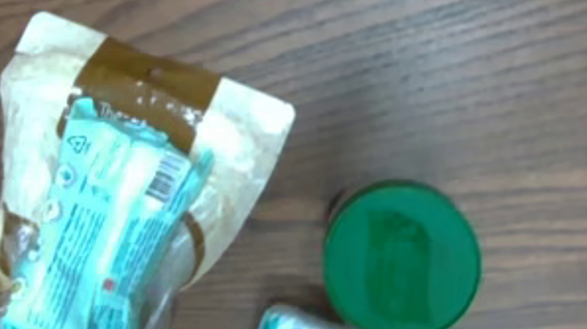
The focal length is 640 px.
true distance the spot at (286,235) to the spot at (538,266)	13.6 centimeters
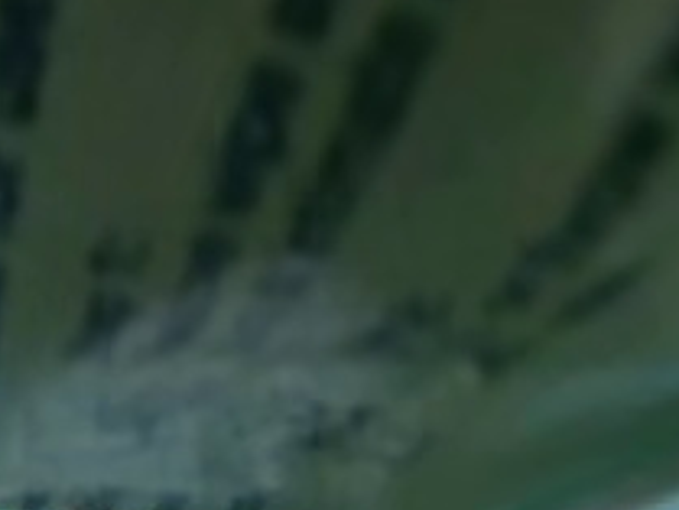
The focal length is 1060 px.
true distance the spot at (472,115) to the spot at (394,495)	3.2 centimeters
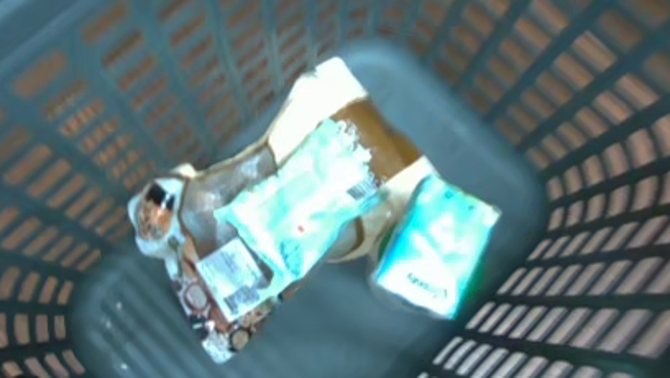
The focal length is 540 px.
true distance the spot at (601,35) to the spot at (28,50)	29.3 centimeters
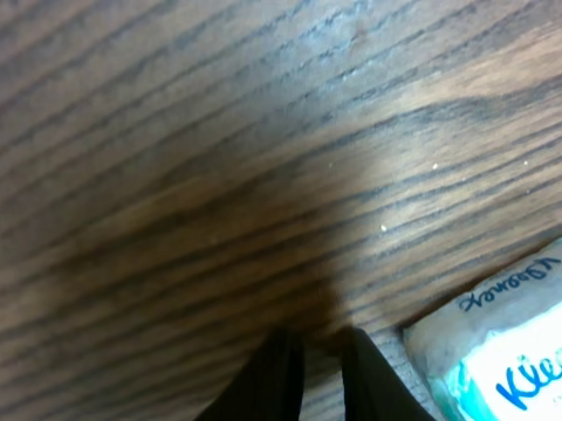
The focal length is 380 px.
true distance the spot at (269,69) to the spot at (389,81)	2.8 centimeters
